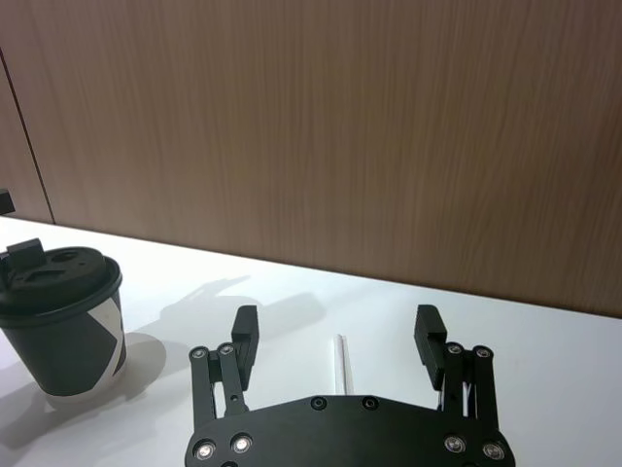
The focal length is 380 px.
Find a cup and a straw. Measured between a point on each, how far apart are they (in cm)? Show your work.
Cup: at (63, 327), depth ≈ 25.9 cm
Straw: at (341, 362), depth ≈ 33.8 cm
Difference across the image ≈ 20.2 cm
Depth difference = 33.8 - 25.9 = 7.9 cm
Total distance = √(difference across the image² + depth difference²) = √(20.2² + 7.9²) = 21.7 cm
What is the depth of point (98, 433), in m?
0.28
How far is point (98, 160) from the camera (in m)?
0.54
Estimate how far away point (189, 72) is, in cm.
43.8
